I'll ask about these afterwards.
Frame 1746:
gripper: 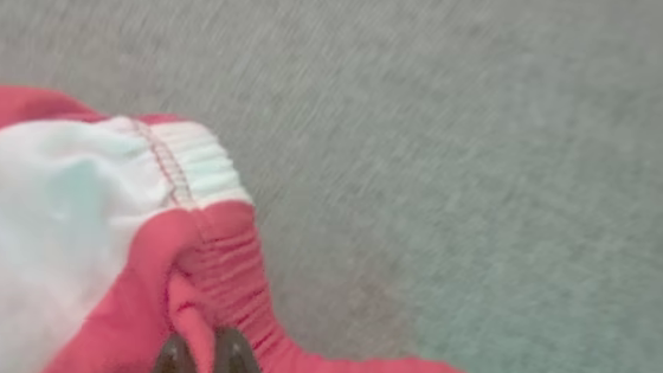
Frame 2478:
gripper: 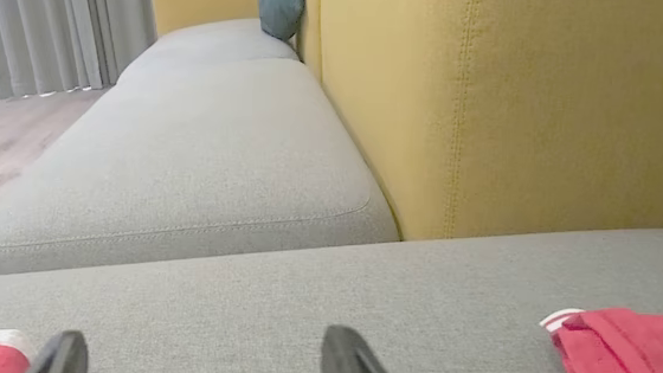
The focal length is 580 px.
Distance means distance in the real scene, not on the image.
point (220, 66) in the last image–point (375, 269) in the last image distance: 120.9 centimetres
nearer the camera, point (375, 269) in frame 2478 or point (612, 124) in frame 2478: Point (375, 269) in frame 2478
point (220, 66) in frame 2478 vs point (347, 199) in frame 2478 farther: Point (220, 66) in frame 2478
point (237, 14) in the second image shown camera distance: 281.9 centimetres
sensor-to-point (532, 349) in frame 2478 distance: 36.2 centimetres
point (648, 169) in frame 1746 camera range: 15.1 centimetres
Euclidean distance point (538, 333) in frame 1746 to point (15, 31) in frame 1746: 14.7 centimetres
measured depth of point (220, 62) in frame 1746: 15.2 centimetres
